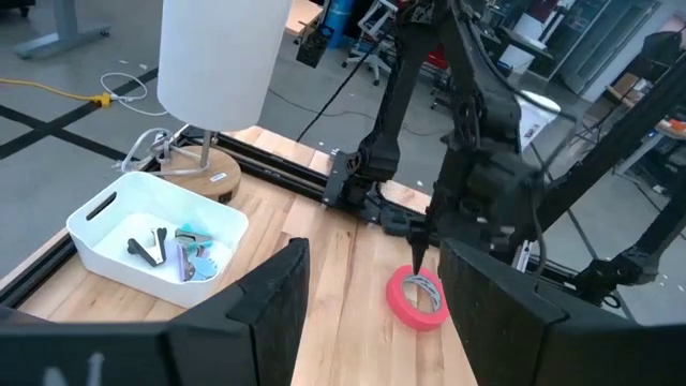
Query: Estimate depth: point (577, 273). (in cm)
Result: 85.9
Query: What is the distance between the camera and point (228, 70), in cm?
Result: 46.4
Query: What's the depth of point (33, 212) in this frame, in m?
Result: 1.377
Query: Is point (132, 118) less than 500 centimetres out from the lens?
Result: yes
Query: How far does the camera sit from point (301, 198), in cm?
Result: 73.3
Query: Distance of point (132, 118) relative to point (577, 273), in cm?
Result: 227.9
